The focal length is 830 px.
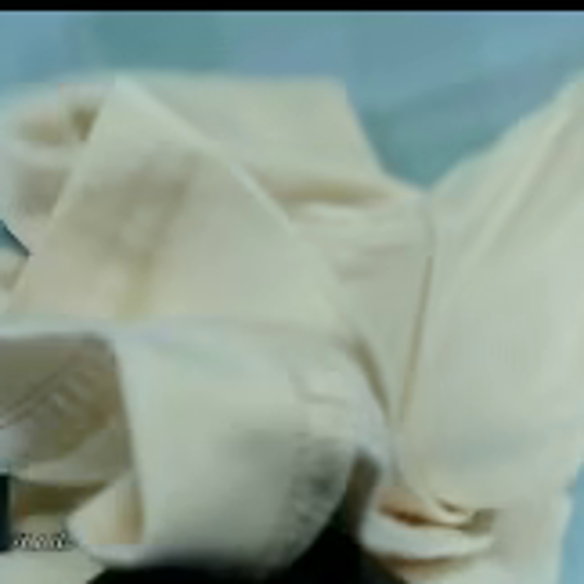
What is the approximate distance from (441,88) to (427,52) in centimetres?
1.4

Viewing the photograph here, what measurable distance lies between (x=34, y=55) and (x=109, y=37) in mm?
29

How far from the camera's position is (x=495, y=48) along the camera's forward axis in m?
0.31

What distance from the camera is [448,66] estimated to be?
30.7cm

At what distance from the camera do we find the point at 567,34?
30.5cm

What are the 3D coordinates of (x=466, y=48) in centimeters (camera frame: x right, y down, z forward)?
(6.1, -8.6, 30.7)

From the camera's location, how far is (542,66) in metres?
0.31

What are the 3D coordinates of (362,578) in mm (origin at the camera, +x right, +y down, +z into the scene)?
(12, 50, 142)

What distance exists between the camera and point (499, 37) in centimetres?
30.6

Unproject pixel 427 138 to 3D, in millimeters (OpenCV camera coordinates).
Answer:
(49, -55, 309)

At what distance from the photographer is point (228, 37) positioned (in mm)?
307

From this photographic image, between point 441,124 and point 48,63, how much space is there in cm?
14.6

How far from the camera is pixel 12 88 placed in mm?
309

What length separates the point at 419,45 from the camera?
307mm

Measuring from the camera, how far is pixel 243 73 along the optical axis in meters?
0.31
